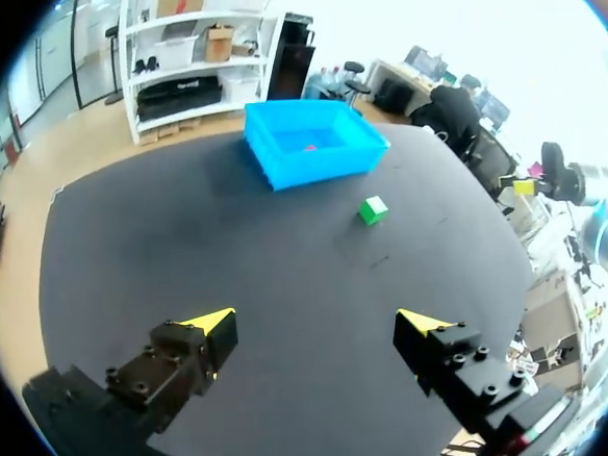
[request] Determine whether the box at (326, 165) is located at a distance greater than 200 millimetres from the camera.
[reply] yes
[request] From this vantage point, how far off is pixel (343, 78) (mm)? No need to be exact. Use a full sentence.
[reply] From the look of it, pixel (343, 78) is 1978 millimetres from the camera.
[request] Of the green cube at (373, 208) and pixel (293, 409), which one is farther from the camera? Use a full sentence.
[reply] Between pixel (293, 409) and the green cube at (373, 208), the object deeper in the scene is the green cube at (373, 208).
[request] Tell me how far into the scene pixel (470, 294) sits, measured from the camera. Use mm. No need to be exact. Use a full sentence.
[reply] Pixel (470, 294) lies at roughly 304 millimetres from the camera.
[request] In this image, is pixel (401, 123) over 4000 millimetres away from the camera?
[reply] no
